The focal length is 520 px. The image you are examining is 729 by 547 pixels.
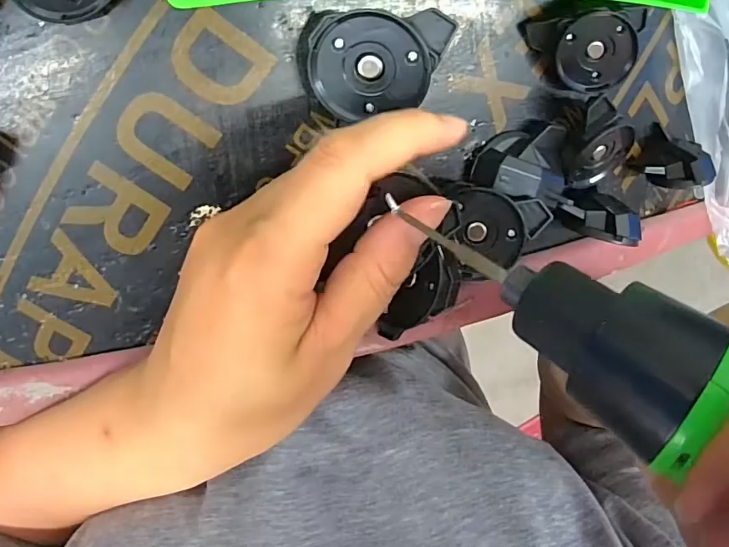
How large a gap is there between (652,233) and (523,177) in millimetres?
137

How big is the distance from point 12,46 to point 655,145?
31.5 cm

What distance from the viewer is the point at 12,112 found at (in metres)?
0.15

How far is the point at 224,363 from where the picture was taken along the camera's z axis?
0.14m

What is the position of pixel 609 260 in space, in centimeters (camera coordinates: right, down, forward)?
(14.4, -0.4, 27.8)

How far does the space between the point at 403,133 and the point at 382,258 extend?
0.04 metres

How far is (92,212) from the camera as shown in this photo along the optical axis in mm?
178

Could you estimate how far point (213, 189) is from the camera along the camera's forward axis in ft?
0.63

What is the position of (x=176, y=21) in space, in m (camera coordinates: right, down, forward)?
(-0.066, -0.089, 0.158)

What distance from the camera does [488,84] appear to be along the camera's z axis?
0.691 feet

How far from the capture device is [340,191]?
0.445ft

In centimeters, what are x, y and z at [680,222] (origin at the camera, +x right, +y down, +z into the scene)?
(20.9, -2.7, 29.1)

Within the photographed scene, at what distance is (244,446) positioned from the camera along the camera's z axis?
163 millimetres

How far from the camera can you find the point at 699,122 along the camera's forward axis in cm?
26.0

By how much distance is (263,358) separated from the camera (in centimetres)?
14.5
